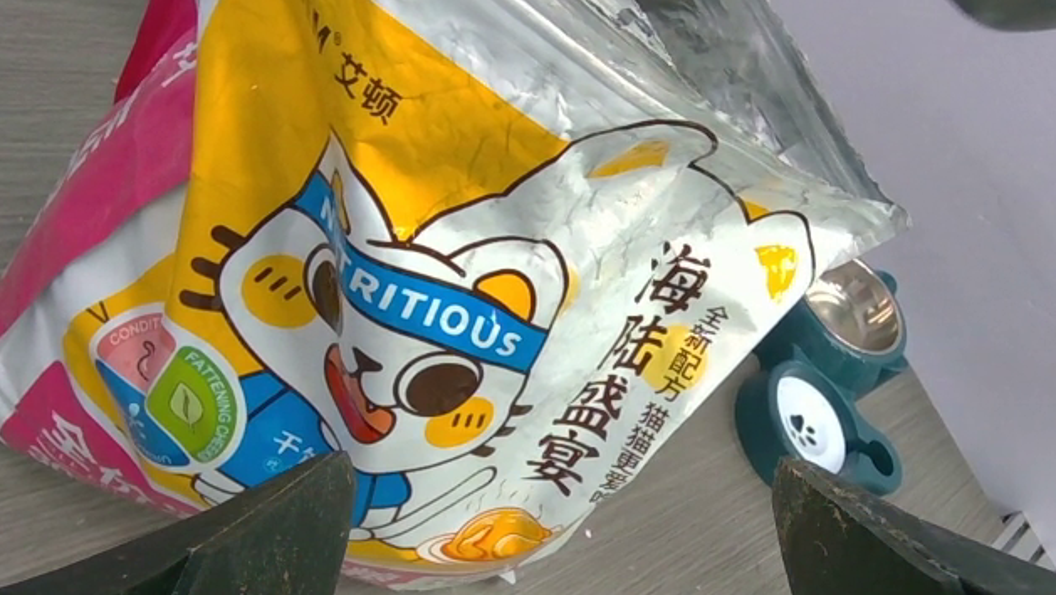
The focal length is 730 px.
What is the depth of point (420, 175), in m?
0.172
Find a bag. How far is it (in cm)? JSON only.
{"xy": [418, 246], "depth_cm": 18.3}
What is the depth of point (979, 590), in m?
0.077
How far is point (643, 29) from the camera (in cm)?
15.2
